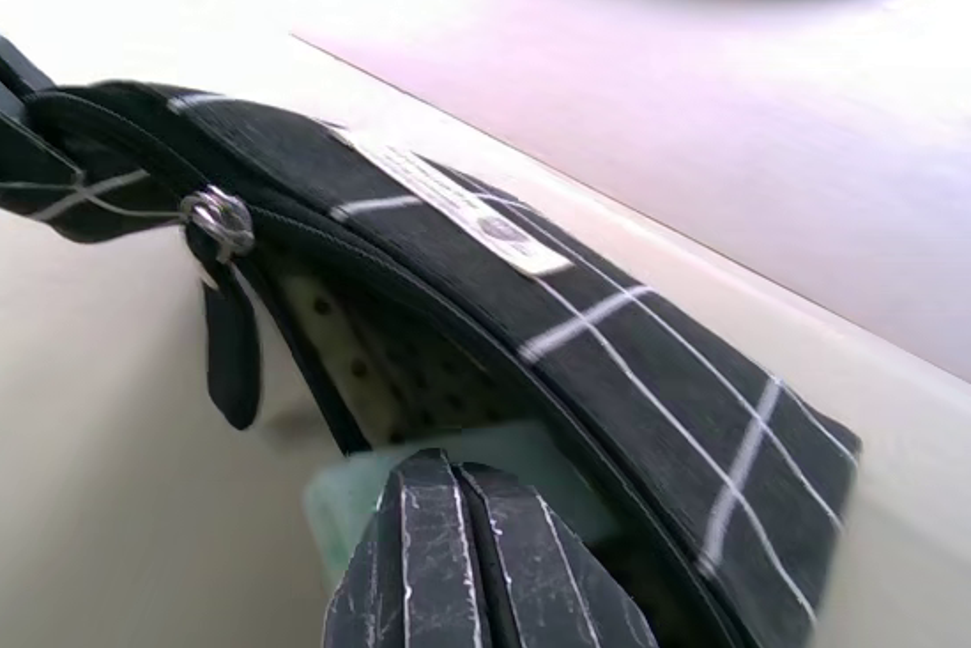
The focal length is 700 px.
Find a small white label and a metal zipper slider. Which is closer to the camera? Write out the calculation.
Small white label: at (458, 204), depth ~ 13.5 cm
Metal zipper slider: at (218, 213), depth ~ 11.4 cm
Depths: 11.4 < 13.5
Answer: metal zipper slider
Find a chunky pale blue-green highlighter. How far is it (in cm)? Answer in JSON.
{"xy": [340, 498], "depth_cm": 13.0}
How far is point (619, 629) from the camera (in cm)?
6.3
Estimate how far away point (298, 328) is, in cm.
13.3
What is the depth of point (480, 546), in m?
0.07
